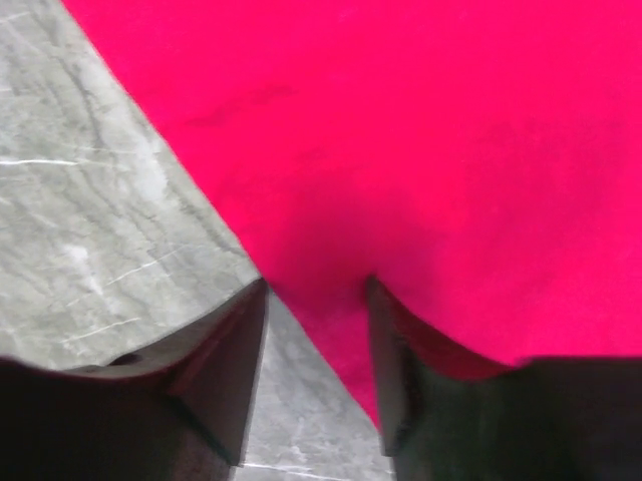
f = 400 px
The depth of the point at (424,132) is twelve centimetres.
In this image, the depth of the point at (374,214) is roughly fourteen centimetres.
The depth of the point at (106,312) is sixteen centimetres.
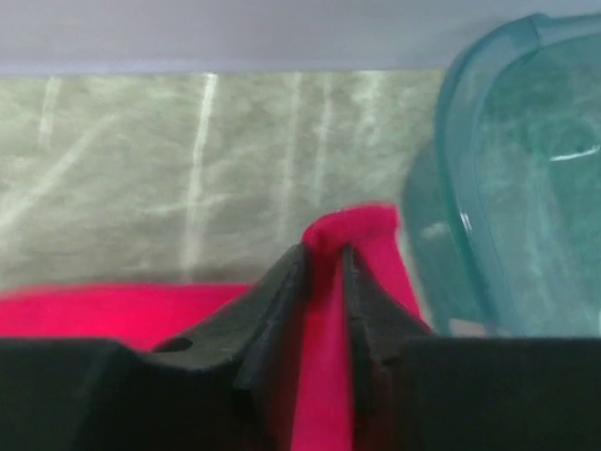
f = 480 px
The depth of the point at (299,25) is twenty-two centimetres.
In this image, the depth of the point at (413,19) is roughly twenty-three centimetres.
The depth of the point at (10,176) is twenty-one centimetres.
